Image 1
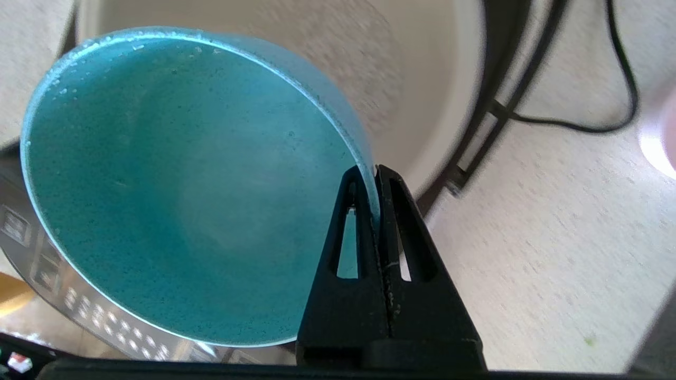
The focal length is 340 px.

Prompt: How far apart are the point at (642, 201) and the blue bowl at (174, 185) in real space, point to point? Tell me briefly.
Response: Around 43.8 cm, point to point.

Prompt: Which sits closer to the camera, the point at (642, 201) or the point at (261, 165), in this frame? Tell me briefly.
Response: The closer one is the point at (261, 165).

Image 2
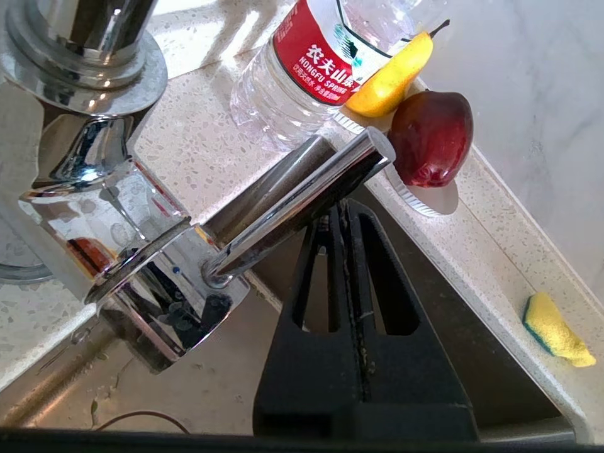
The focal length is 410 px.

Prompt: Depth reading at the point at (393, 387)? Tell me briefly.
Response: Around 7.0 cm.

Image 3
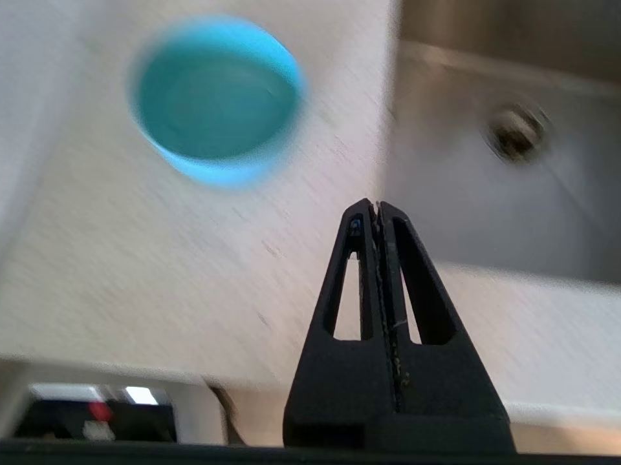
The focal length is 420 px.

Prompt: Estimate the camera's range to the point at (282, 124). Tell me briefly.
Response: 33.0 cm or so.

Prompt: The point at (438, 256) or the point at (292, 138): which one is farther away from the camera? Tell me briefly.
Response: It's the point at (438, 256).

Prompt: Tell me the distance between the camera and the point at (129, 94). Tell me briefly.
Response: It's 34.0 cm away.

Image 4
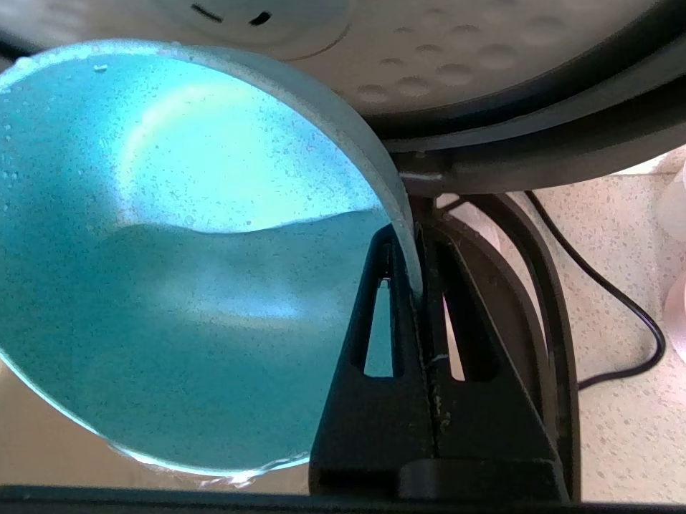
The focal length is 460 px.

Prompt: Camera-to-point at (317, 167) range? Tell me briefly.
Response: Depth: 14.7 cm.

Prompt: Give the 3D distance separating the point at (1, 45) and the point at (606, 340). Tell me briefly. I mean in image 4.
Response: They're about 41.8 cm apart.

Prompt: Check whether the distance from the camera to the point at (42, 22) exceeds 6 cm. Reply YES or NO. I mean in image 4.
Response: YES

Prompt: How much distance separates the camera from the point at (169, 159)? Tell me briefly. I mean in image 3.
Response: 30.5 cm or so.

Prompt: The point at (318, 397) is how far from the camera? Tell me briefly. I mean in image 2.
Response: 6.9 cm or so.

